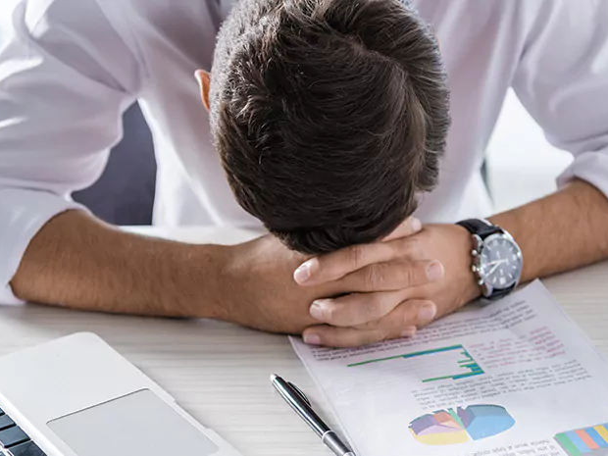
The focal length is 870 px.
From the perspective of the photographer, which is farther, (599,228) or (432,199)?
(432,199)

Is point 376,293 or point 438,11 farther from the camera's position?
point 438,11

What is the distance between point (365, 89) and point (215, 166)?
0.56m

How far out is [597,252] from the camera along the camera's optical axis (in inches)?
39.4

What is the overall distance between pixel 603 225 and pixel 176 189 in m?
0.68

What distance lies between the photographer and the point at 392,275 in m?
0.88

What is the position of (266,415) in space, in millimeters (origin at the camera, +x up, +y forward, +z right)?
(-161, 748, -32)

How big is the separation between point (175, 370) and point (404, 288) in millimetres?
244

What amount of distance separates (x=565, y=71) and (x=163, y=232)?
0.56m

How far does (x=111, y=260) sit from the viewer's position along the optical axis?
971mm

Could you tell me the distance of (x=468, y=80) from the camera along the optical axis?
117 cm

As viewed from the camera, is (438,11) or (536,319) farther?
(438,11)

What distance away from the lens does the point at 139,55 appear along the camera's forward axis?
1.12m

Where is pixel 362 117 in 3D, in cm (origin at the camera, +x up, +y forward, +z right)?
(9, 69, 5)

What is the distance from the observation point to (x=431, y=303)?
0.88m

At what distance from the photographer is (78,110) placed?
109cm

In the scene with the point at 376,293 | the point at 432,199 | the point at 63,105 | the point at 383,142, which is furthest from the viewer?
the point at 432,199

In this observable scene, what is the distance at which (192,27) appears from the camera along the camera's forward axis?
1098mm

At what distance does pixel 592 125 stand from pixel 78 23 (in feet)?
2.17

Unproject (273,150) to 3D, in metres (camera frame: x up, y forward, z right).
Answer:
(0.06, 0.72, -0.03)

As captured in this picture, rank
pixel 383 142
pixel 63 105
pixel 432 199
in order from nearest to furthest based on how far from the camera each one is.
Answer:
1. pixel 383 142
2. pixel 63 105
3. pixel 432 199

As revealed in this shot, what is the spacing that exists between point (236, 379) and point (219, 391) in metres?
0.03

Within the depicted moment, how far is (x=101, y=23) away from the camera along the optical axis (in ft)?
3.49
